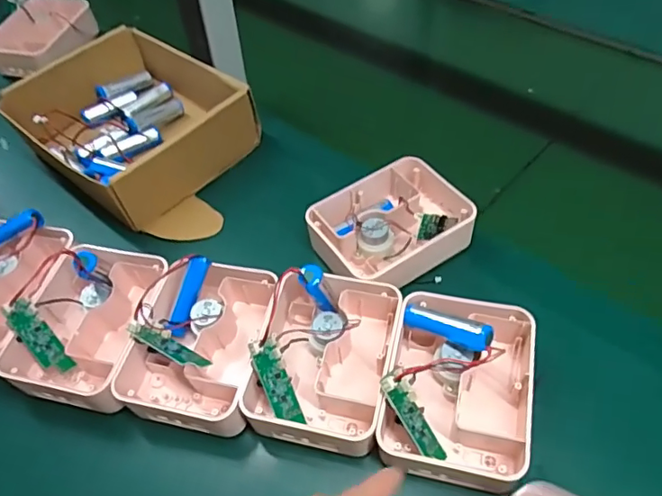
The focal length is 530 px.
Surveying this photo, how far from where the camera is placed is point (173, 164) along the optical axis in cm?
51.4

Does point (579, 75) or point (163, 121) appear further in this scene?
point (579, 75)

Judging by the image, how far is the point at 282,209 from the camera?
0.562 m

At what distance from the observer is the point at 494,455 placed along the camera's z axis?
365mm

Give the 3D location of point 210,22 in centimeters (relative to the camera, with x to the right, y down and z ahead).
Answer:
(-12.1, -22.6, 54.0)

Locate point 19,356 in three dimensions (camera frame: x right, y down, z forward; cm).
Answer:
(-24.8, 8.7, 42.1)

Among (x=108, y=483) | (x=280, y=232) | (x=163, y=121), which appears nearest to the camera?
(x=108, y=483)

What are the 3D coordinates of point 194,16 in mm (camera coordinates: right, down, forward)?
(-135, -230, 537)

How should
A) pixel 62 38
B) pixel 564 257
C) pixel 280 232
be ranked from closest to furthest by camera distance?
pixel 564 257
pixel 280 232
pixel 62 38

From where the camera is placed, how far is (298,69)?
0.672m

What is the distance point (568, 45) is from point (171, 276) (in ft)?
2.439

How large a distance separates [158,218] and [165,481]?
25.3cm

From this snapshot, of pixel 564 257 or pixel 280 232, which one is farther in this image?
pixel 280 232

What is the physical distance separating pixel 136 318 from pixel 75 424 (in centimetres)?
10.2

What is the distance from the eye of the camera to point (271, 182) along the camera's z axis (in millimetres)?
578

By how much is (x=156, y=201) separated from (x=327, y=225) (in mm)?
175

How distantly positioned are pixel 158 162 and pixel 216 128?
0.069m

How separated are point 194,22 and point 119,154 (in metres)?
0.160

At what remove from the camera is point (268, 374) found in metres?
0.382

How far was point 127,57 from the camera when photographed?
64.2 cm

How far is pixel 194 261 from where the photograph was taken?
16.70 inches

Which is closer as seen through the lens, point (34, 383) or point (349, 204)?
point (34, 383)

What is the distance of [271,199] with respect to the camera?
22.27 inches
